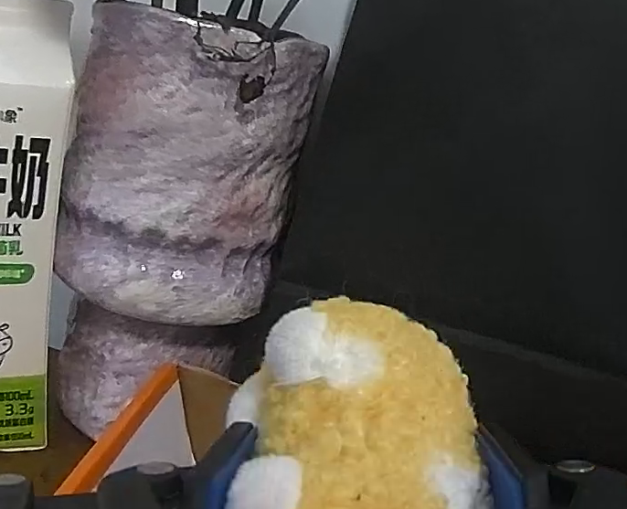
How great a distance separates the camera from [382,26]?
298 mm

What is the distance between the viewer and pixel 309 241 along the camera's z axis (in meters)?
0.327

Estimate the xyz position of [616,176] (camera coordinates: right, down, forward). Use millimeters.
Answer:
(142, -37, 298)

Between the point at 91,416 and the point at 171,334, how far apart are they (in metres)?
0.071

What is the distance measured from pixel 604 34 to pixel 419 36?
0.287 ft

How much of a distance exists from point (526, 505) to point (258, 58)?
0.792 feet

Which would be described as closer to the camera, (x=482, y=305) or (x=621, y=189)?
(x=621, y=189)

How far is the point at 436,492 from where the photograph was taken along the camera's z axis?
0.359 feet

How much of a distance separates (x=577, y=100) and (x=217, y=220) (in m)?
0.177

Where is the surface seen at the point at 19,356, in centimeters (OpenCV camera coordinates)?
(-15.0, 5.1, 32.2)

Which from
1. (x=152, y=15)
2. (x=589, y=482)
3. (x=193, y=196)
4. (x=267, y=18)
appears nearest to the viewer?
(x=589, y=482)

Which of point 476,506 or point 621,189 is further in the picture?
point 621,189

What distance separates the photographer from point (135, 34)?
28.9 cm

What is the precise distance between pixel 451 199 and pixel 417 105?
0.047 meters

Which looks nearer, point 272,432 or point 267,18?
point 272,432

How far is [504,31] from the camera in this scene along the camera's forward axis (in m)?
0.292

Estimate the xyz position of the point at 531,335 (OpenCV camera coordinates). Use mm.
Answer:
(107, 40, 324)

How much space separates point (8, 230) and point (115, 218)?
0.171 ft

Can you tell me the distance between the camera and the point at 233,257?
0.335m

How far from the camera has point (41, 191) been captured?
0.978ft

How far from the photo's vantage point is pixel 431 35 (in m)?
0.297

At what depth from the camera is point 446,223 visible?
31.7cm

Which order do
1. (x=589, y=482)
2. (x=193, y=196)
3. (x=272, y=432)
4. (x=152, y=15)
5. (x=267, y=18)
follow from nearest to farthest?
(x=589, y=482) → (x=272, y=432) → (x=152, y=15) → (x=193, y=196) → (x=267, y=18)
